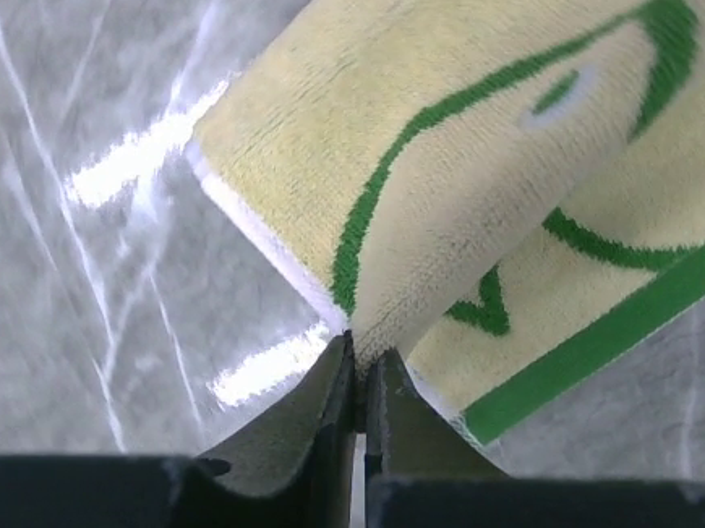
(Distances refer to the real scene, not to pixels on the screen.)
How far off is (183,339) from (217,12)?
0.106m

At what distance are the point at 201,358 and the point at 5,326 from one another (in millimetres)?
68

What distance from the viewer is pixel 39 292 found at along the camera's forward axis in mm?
219

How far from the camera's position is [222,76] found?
0.197 metres

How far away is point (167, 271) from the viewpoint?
0.214 meters

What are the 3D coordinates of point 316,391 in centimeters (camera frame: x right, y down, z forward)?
(-0.6, 2.1, 10.6)

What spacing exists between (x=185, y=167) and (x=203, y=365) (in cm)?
6.8

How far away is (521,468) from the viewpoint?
0.733 feet

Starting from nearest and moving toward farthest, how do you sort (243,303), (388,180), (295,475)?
1. (295,475)
2. (388,180)
3. (243,303)

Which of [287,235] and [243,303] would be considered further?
[243,303]

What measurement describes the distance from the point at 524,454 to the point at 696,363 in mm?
67

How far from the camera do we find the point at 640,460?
22.0 cm

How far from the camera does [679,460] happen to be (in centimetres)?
21.9

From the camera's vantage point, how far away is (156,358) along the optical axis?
222mm

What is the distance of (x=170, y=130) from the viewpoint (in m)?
0.202

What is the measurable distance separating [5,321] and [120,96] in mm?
88

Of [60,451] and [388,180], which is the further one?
[60,451]

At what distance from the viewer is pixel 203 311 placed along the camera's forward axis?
0.710 feet

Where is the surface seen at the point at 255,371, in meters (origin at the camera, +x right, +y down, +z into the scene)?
(-0.033, 0.037, 0.221)

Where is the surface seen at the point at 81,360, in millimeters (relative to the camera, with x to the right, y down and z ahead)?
(-93, 33, 224)

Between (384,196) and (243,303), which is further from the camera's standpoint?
(243,303)

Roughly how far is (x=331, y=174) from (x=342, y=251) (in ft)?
0.055

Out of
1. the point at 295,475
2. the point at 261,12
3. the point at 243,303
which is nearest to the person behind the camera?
the point at 295,475
